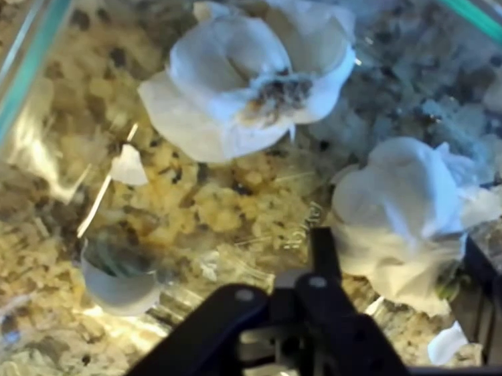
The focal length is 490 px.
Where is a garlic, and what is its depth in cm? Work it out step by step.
Pixel: (261, 64)
Endpoints: (138, 90), (352, 66)
Apparent size = √((352 - 138)² + (90 - 66)²) = 215 px
True size ≈ 6.1 cm
Depth = focal length · true size / apparent size = 490 · 6.1 / 215 = 13.9 cm
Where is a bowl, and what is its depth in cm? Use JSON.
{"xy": [11, 346], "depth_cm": 19.5}
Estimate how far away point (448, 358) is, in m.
0.205
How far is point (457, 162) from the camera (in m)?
0.169
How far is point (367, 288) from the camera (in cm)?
19.4
